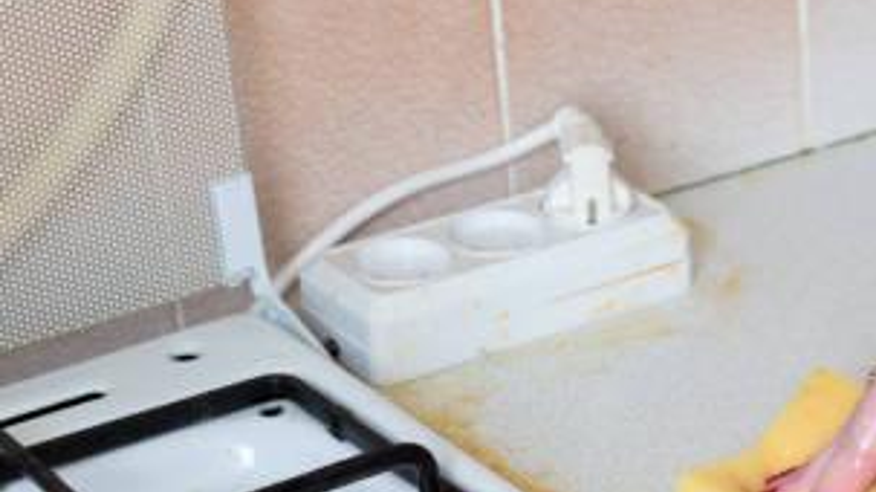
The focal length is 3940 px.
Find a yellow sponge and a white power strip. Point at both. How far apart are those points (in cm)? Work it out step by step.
Yellow sponge: at (750, 473), depth ≈ 140.0 cm
White power strip: at (487, 285), depth ≈ 150.5 cm
Gap across the image ≈ 12.5 cm
Depth gap = 150.5 − 140.0 = 10.5 cm
Total distance = √(gap across the image² + depth gap²) = √(12.5² + 10.5²) = 16.3 cm
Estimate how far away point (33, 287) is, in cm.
145.0
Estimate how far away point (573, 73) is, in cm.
159.3
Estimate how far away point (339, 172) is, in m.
1.54
